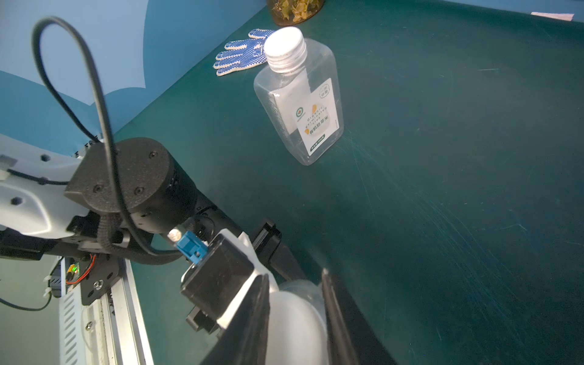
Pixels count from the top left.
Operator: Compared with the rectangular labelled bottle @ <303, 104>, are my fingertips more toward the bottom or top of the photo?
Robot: bottom
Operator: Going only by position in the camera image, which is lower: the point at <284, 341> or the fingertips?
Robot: the point at <284, 341>
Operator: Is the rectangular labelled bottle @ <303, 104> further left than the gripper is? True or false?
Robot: false
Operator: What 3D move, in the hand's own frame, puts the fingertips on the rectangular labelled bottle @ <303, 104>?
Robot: right by 11 mm, up by 47 mm and forward by 182 mm
